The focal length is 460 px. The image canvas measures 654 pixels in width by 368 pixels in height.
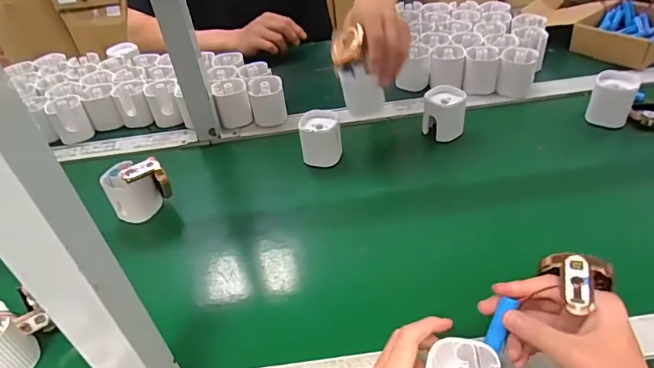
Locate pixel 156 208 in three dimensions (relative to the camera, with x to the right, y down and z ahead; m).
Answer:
(-0.236, 0.034, 0.630)

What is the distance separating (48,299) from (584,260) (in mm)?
370

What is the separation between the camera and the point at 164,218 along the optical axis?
2.079ft

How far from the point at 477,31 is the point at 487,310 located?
62.5 centimetres

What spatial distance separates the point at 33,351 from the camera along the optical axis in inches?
18.19

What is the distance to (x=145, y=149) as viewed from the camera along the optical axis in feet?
2.46

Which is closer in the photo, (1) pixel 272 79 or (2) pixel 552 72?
(1) pixel 272 79

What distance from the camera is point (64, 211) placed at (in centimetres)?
26.5

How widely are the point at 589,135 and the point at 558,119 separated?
5.3 centimetres

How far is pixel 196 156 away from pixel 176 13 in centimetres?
22.0

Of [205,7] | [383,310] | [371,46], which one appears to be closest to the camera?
[371,46]

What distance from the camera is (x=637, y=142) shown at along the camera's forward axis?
28.01 inches

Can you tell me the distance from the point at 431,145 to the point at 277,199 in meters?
0.26

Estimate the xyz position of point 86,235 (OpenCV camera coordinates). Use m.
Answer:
(-0.151, 0.032, 0.286)

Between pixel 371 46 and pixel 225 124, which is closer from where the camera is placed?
pixel 371 46

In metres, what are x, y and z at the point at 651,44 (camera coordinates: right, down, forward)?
(0.549, -0.236, 0.772)

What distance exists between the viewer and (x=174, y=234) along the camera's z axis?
0.63 metres

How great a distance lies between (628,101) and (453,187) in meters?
0.28

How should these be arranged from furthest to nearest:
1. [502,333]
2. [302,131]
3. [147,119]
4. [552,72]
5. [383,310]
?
[552,72] → [147,119] → [383,310] → [302,131] → [502,333]

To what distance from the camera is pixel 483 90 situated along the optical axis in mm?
790

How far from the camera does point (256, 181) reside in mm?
691

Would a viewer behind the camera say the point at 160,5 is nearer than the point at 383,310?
Yes

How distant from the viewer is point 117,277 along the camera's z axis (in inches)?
12.59
